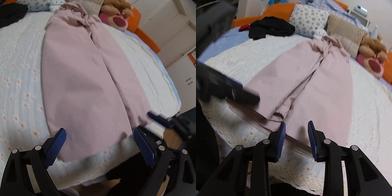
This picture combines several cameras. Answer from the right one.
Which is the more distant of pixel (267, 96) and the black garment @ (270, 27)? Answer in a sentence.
Between pixel (267, 96) and the black garment @ (270, 27), the object deeper in the scene is the black garment @ (270, 27).
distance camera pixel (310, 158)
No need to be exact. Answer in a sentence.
The distance between the lens and pixel (310, 158) is 15 cm.
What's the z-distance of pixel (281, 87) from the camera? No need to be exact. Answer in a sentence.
Measured from the camera, pixel (281, 87) is 18 cm away.
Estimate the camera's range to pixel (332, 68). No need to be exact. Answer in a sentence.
Pixel (332, 68) is at a depth of 30 cm.
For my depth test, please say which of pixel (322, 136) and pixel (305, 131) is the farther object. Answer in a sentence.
Between pixel (305, 131) and pixel (322, 136), the one that lies farther from the camera is pixel (305, 131).
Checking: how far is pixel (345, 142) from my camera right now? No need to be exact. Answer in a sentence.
Along the camera's viewing axis, pixel (345, 142) is 16 cm out.
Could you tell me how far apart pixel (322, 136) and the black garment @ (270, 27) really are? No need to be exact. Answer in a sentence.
The distance from pixel (322, 136) to the black garment @ (270, 27) is 79 cm.
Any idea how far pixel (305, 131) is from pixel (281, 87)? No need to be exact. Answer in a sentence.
Measured in 3D, the distance from pixel (305, 131) to pixel (281, 87) is 9 cm.
